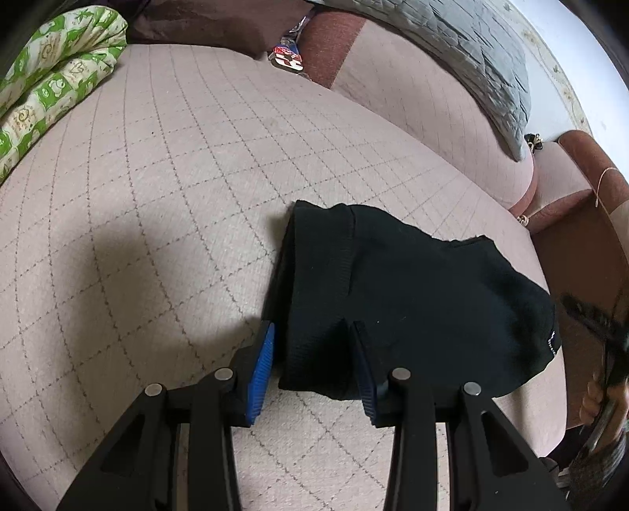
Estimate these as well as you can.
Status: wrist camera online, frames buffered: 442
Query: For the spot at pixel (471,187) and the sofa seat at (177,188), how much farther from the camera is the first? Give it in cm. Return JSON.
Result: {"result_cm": 28.6}
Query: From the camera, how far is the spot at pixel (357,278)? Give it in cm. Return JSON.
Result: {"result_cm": 16.2}
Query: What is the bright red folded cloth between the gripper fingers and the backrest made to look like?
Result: The folded cloth there is black, not red, and it looks like a plain garment.
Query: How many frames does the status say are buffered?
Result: 442 frames
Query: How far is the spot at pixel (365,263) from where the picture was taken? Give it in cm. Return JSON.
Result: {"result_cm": 16.9}
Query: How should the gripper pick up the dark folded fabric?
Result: Pinch a thick folded edge gently and lift slowly so that it doesn't unfold.
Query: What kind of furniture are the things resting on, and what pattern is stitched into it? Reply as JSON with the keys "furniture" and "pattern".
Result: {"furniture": "sofa", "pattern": "diamond quilting"}
